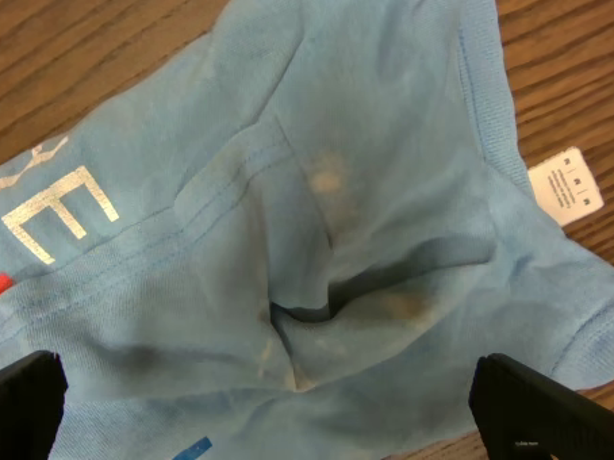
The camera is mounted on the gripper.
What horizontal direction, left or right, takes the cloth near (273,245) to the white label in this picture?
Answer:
Right
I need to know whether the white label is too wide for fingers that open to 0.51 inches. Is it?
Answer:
Yes
